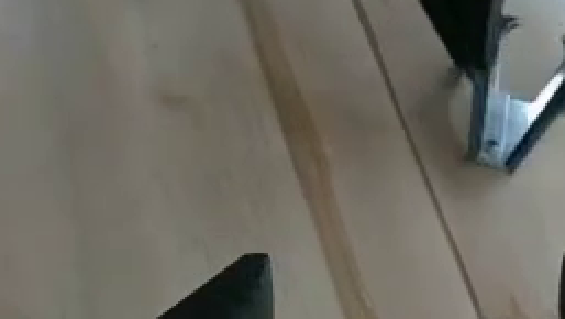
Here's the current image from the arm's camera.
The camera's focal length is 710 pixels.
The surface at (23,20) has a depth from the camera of 25.2 cm.
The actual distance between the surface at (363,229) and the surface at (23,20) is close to 13.4 cm.
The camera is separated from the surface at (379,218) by 24.2 cm.
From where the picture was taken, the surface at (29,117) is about 23.7 cm away.
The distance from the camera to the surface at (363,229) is 23.9 cm.
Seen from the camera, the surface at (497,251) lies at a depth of 24.4 cm.
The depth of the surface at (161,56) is 25.5 cm.
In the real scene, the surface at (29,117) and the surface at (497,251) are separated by 16.2 cm, point to point.
